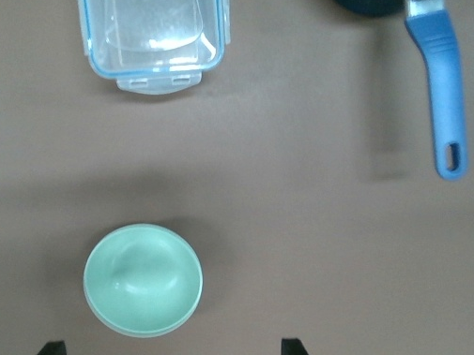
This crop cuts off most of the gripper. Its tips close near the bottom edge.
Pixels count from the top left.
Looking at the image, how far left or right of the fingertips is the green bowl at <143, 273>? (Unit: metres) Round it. Left 0.06 metres.
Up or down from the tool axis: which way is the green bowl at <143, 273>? Down.
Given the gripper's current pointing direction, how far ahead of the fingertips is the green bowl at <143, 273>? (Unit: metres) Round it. 0.29 metres.
